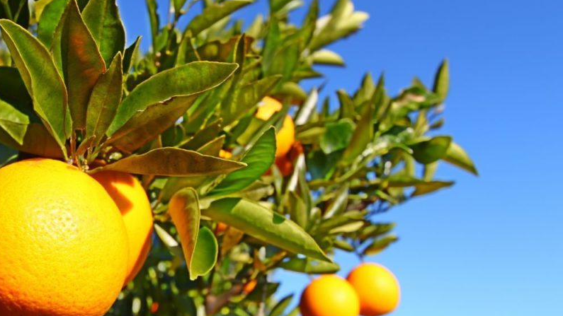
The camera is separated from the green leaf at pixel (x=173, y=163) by thirty-six centimetres.
